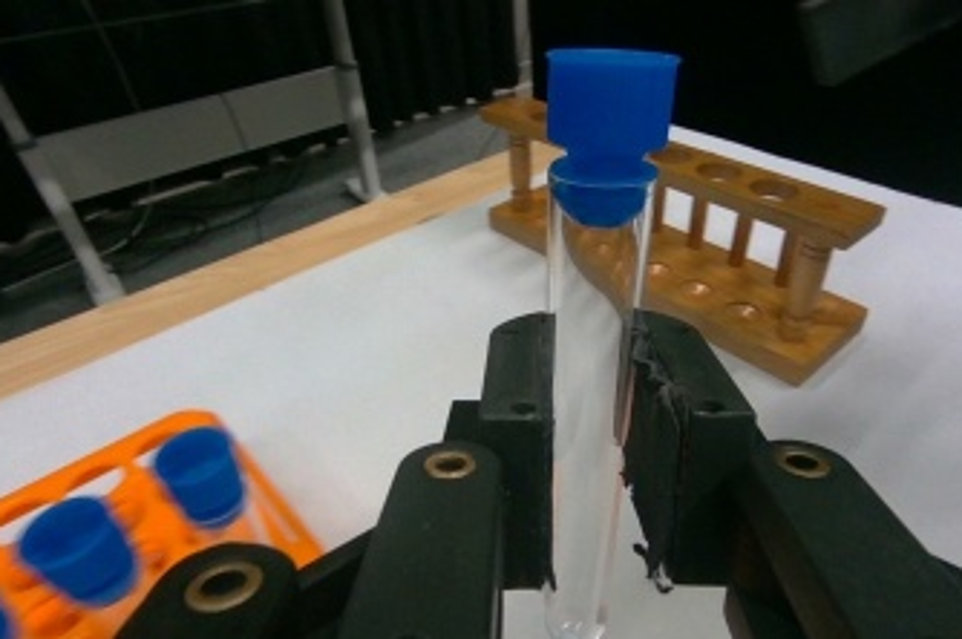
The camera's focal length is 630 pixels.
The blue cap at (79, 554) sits 11.5 cm from the camera.
